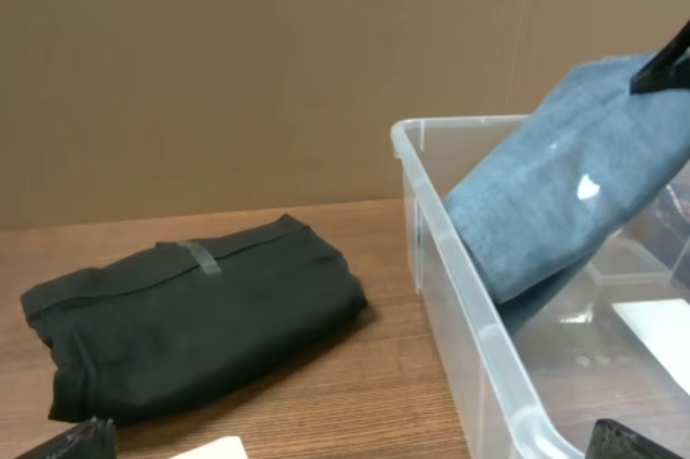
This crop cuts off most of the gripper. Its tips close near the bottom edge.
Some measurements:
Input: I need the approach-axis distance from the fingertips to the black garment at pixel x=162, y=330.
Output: around 21.8 cm
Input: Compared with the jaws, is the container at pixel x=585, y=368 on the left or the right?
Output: right
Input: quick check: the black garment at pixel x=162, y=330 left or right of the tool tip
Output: left
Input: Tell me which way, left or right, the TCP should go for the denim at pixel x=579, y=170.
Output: right
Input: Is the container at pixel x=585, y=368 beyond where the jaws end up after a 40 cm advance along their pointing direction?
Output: no
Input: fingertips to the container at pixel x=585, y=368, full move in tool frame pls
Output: 16.7 cm to the right, 14.6 cm down, 21.4 cm forward
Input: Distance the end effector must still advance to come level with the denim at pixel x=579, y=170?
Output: around 21.9 cm
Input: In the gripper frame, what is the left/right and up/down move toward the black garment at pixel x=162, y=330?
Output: 13.6 cm to the left, 11.7 cm down
